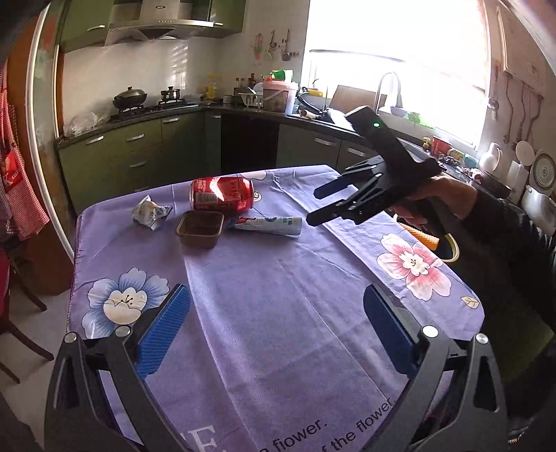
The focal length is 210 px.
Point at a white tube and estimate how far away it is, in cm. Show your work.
Location: (278, 225)
Opposite edges: (234, 225), (301, 226)
Size in pixels = sqrt((301 - 234)^2 + (226 - 225)^2) = 67 px
True size: about 10.7 cm
Depth = focal length * true size / size in pixels = 210 * 10.7 / 67 = 33.5 cm
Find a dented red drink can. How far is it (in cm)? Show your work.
Location: (228, 195)
Opposite edges: (189, 195), (253, 195)
Size in pixels = 253 - 189 = 64 px
True size: about 11.0 cm
Depth = focal length * true size / size in pixels = 210 * 11.0 / 64 = 36.1 cm
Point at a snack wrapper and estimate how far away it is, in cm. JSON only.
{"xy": [147, 212], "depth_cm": 32.1}
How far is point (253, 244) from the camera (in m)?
0.327
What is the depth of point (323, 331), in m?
0.217
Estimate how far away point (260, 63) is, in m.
1.570
